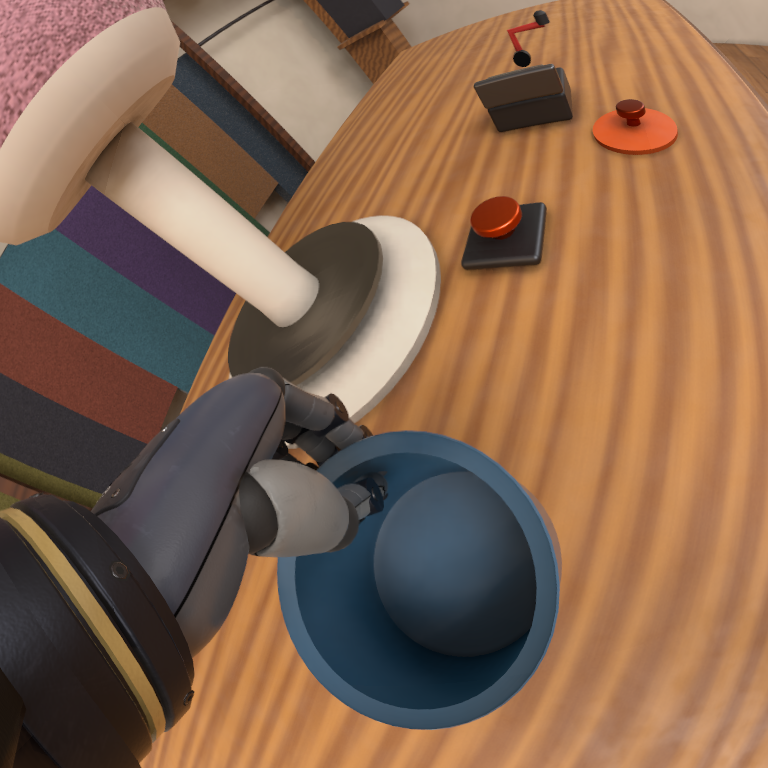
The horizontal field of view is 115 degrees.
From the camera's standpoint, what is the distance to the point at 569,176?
1.506ft

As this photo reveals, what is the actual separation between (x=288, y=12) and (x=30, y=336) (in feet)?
7.829

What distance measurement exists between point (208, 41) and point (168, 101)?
61.9 cm

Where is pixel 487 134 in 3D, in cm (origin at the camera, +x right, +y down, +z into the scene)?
(19.9, -48.1, 61.4)

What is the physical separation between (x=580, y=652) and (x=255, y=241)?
577 millimetres

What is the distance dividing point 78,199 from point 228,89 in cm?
140.6

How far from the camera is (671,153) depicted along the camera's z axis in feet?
1.215

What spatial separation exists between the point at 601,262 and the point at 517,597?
0.371 meters

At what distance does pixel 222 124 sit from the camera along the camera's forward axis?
1327mm

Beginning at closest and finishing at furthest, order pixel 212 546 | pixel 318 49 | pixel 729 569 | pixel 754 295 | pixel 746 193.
pixel 212 546
pixel 729 569
pixel 754 295
pixel 746 193
pixel 318 49

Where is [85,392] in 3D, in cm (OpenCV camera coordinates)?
(-103.3, 2.9, 105.0)

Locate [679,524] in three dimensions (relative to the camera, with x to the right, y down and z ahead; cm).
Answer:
(24.5, 11.6, 23.7)

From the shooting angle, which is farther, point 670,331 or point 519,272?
point 519,272

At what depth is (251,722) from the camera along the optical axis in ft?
1.164

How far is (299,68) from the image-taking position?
1744 mm

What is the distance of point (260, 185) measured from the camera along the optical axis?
1.541m

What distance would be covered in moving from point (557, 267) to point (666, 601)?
1.219 ft

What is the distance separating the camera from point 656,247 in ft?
1.128

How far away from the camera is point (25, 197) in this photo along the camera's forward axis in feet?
0.689

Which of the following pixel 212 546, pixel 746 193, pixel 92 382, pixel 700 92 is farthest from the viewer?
pixel 92 382

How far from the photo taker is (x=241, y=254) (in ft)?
1.486

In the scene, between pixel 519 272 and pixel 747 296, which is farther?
pixel 519 272

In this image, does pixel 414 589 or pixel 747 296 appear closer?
pixel 414 589
